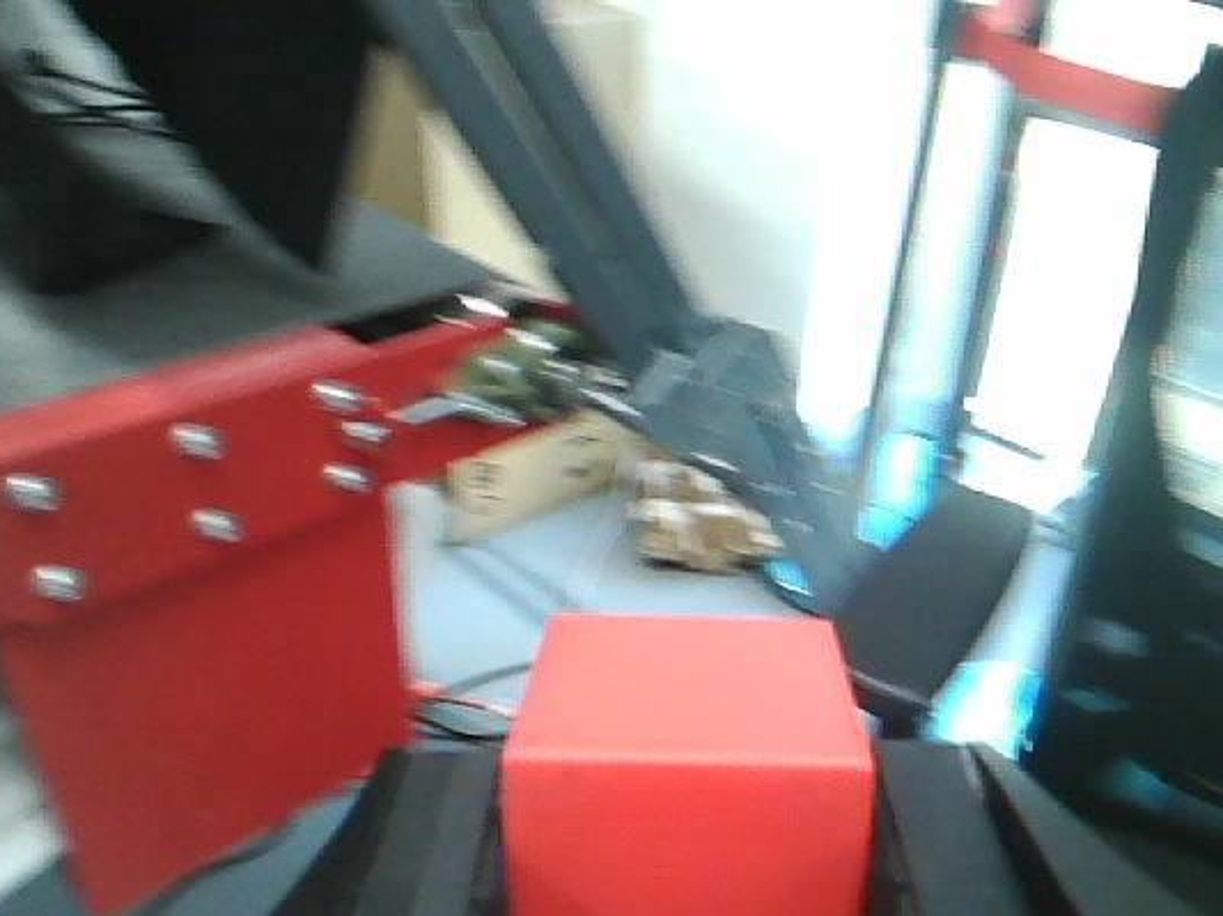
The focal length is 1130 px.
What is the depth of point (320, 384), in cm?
66.2
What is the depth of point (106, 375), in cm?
65.1
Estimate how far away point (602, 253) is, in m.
0.751
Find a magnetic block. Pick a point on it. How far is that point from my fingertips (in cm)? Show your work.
Where the fingertips would meet: at (675, 792), depth ≈ 12.0 cm
Magnetic block: at (689, 770), depth ≈ 9.7 cm
Ahead = object depth - fingertip depth = 9.7 - 12.0 = -2.3 cm
Right of the fingertips ≈ 0.1 cm
Down from the fingertips ≈ -0.8 cm
Straight-line distance = √(ahead² + right² + down²) = √((-2.3)² + 0.1² + (-0.8)²) = 2.4 cm
